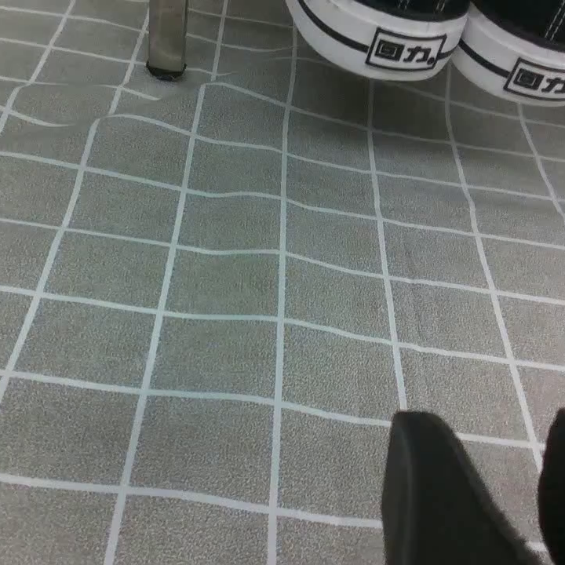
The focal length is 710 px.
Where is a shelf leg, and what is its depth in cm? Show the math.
Position in the image: (167, 40)
Edge pixels: (147, 39), (186, 40)
Apparent span = √((186 - 147)² + (40 - 39)²) = 39 px
Real span ≈ 2.3 cm
Distance = focal length × real span / apparent span = 710 × 2.3 / 39 = 41.9 cm
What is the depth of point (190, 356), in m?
0.277
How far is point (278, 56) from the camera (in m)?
0.460
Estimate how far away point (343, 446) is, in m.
0.257
